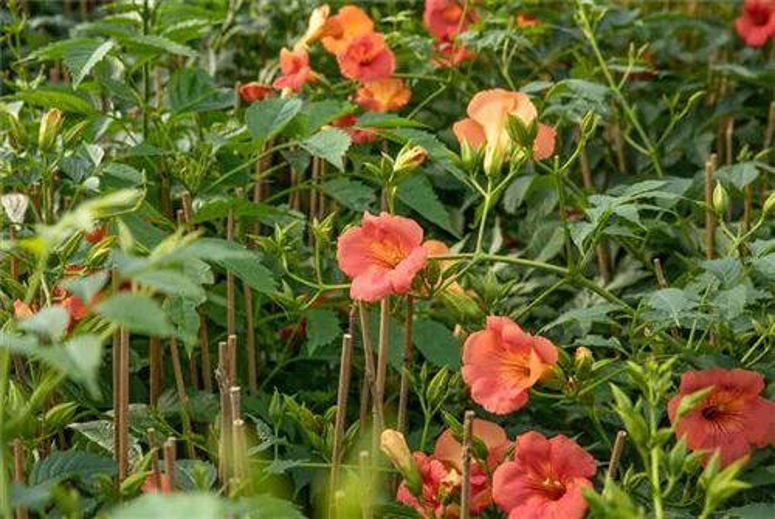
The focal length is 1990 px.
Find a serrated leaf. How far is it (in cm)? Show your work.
Position in the image: (270, 118)
Endpoints: (248, 130), (299, 101)
Size in pixels = sqrt((299 - 248)^2 + (130 - 101)^2) = 59 px
Real size: about 5.0 cm
Distance = focal length * real size / size in pixels = 1990 * 5.0 / 59 = 168.6 cm
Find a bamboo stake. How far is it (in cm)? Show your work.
Position in the image: (340, 415)
Endpoints: (330, 516), (347, 333)
Size in pixels = sqrt((347 - 330)^2 + (516 - 333)^2) = 184 px
Real size: about 13.1 cm
Distance = focal length * real size / size in pixels = 1990 * 13.1 / 184 = 141.7 cm
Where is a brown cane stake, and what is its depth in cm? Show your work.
Position in the image: (123, 406)
Endpoints: (120, 484), (123, 329)
Size in pixels = sqrt((123 - 120)^2 + (484 - 329)^2) = 155 px
Real size: about 10.8 cm
Distance = focal length * real size / size in pixels = 1990 * 10.8 / 155 = 138.7 cm
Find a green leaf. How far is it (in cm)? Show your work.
Position in the image: (56, 99)
Endpoints: (6, 96), (93, 106)
Size in pixels = sqrt((93 - 6)^2 + (106 - 96)^2) = 88 px
Real size: about 7.5 cm
Distance = focal length * real size / size in pixels = 1990 * 7.5 / 88 = 169.6 cm
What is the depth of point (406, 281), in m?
1.421
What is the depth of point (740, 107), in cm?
212.9
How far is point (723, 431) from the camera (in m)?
1.436
